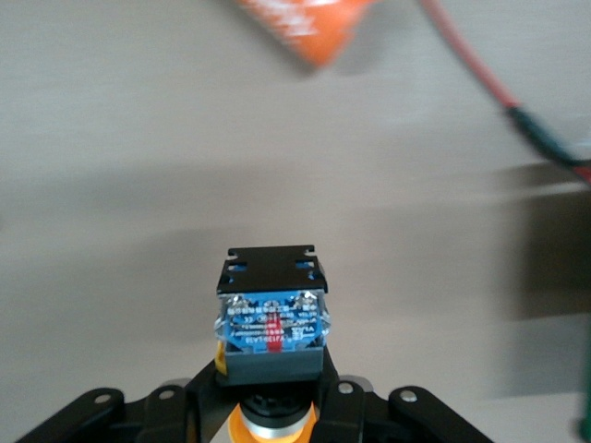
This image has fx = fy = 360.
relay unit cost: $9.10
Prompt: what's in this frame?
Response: A black gripper holds a small clear-cased part with blue and red inside over a pale grey surface, with a blurry orange item and a red and dark cable near the edges.

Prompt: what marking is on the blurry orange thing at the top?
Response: blurry white lettering

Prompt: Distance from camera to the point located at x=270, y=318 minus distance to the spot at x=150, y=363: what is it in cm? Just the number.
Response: -15.4

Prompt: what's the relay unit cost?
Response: $9.10

